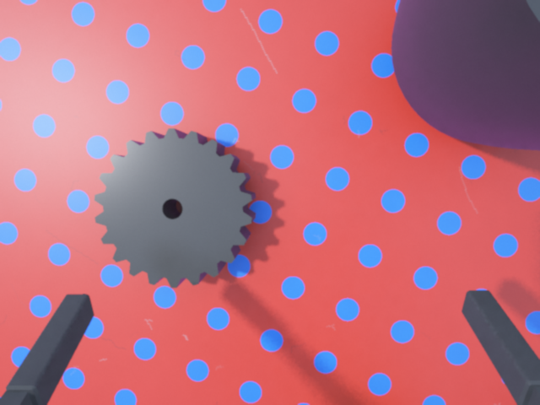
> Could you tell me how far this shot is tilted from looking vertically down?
approx. 4 degrees
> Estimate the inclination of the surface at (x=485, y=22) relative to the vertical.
approx. 0 degrees
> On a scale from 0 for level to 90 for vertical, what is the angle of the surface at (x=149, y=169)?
approx. 0 degrees
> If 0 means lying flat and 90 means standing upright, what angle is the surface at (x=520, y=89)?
approx. 89 degrees
